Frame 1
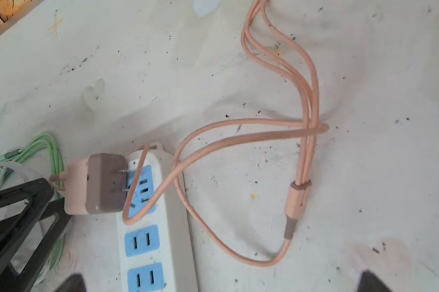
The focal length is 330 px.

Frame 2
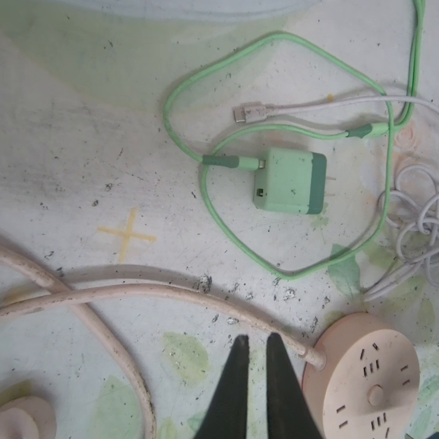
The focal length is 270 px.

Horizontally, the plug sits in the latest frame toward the right.
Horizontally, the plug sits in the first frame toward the left.
